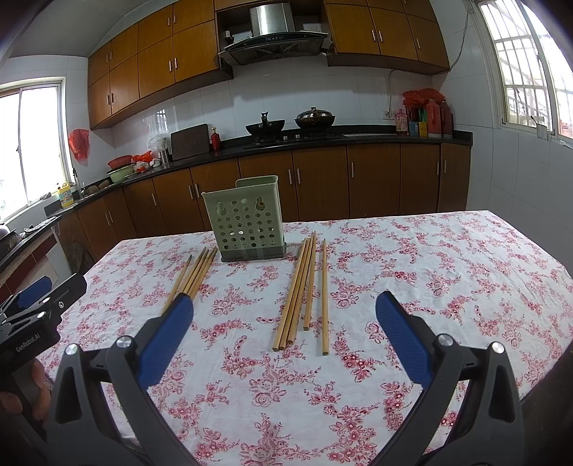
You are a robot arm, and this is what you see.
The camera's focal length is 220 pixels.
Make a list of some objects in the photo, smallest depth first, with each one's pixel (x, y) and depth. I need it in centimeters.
wooden chopstick: [282, 345]; 23.4 cm
wooden chopstick: [291, 336]; 24.6 cm
wooden chopstick: [199, 279]; 37.1 cm
green plastic utensil holder: [245, 219]; 38.3 cm
red bottle: [432, 109]; 132.7 cm
red bottle: [445, 111]; 133.6 cm
red plastic bag: [422, 96]; 143.2 cm
cooking pot with lid: [314, 118]; 148.4 cm
black wok: [265, 128]; 150.8 cm
red bottle: [215, 139]; 184.7 cm
red plastic bag: [147, 157]; 188.8 cm

